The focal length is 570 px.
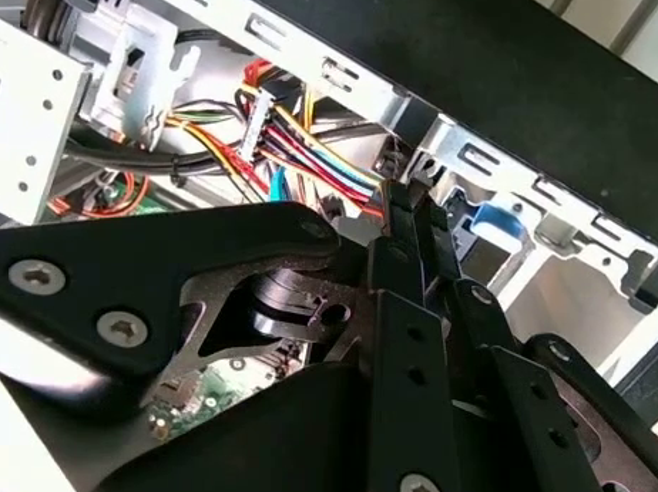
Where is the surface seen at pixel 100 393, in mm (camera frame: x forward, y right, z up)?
(69, -27, -18)

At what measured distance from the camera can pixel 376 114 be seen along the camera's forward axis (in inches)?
6.36

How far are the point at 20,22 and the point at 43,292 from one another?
15.3 cm

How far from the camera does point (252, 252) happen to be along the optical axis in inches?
3.93

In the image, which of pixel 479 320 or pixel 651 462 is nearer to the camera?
pixel 651 462

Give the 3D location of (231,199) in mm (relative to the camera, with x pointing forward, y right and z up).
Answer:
(353, -59, 28)

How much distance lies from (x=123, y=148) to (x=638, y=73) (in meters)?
0.228

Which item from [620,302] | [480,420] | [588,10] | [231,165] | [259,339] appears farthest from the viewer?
[588,10]

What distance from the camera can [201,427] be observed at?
71mm

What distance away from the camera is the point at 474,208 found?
18.3 centimetres

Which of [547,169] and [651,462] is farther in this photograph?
[547,169]

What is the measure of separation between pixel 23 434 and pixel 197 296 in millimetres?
30

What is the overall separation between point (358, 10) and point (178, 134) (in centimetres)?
19.4

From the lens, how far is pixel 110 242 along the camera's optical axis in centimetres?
8.5

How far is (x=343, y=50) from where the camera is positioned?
0.490ft

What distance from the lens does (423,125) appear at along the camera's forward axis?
0.160 m

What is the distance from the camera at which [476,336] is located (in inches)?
4.33

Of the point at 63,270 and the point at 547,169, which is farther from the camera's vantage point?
the point at 547,169

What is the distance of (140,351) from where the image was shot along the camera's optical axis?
0.232 feet

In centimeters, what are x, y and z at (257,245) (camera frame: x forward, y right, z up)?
(10.2, -1.3, 0.0)

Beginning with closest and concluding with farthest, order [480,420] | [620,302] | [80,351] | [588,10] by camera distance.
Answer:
[80,351]
[480,420]
[620,302]
[588,10]

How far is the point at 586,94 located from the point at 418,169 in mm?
53

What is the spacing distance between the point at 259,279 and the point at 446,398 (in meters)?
0.044
